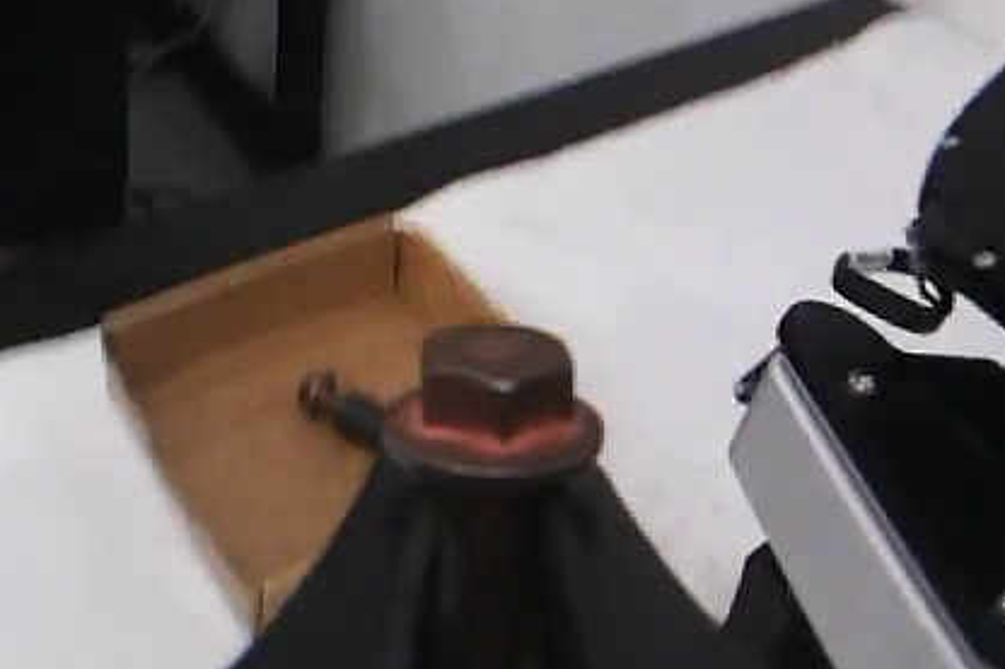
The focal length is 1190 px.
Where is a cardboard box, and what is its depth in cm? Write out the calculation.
Position in the image: (240, 414)
Edges: (168, 482), (482, 297)
Apparent span = sqrt((482 - 168)**2 + (482 - 297)**2) = 364 px
Physical span ~ 16.2 cm
Depth = focal length * physical span / apparent span = 1190 * 16.2 / 364 = 53.0 cm
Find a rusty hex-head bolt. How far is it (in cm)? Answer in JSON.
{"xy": [486, 414], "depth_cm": 10.1}
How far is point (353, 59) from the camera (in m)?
1.721
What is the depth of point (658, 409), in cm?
57.0
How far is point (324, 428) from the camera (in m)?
0.539
